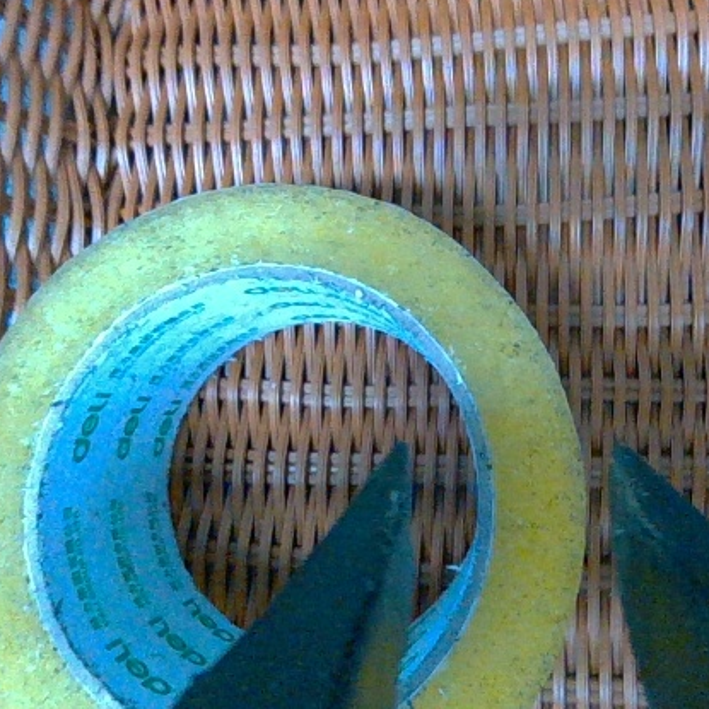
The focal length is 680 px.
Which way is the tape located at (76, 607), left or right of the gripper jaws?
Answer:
left
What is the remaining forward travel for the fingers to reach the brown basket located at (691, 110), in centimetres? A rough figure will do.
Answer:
9
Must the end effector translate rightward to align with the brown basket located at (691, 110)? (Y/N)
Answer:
Y.
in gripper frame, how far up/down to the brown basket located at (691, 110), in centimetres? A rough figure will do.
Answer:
up: 3
